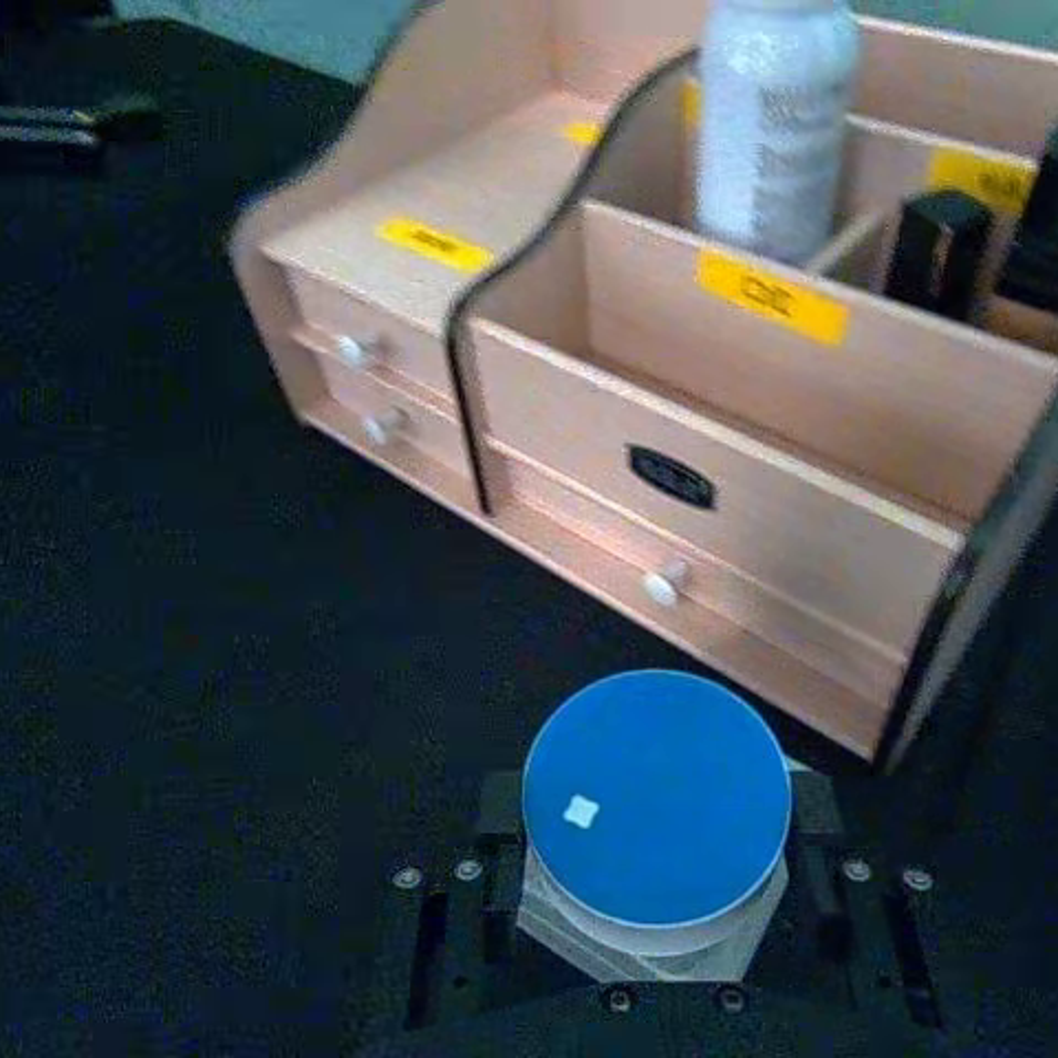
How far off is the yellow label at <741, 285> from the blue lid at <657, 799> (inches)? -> 6.6 in.
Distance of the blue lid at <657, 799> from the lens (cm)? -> 14.8 cm.
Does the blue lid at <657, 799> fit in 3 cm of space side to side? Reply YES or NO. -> NO.
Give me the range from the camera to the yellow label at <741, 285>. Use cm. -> 26.3 cm.
